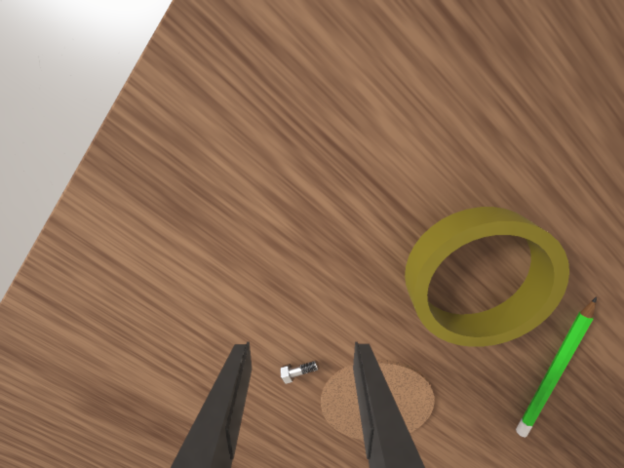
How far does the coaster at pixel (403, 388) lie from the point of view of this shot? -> The coaster at pixel (403, 388) sits about 266 mm away.
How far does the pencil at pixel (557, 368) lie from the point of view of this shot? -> The pencil at pixel (557, 368) sits about 248 mm away.
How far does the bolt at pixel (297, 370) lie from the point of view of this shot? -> The bolt at pixel (297, 370) sits about 255 mm away.
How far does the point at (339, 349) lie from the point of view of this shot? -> The point at (339, 349) sits about 256 mm away.
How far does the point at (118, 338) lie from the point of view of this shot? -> The point at (118, 338) sits about 258 mm away.
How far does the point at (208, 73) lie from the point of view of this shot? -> The point at (208, 73) sits about 176 mm away.
